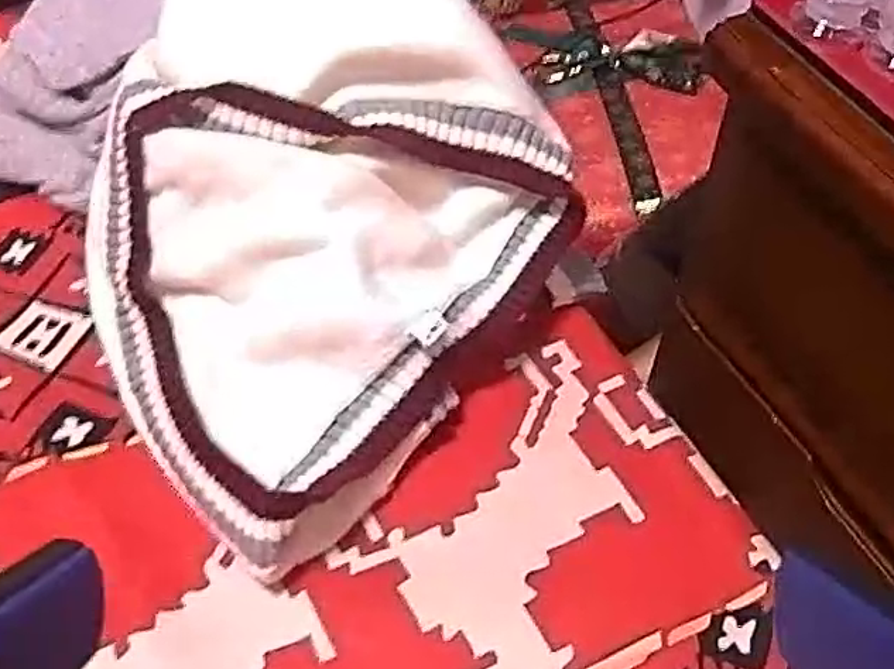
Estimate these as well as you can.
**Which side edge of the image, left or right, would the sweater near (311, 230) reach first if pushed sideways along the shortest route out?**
Left

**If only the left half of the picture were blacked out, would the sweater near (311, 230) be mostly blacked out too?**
Yes

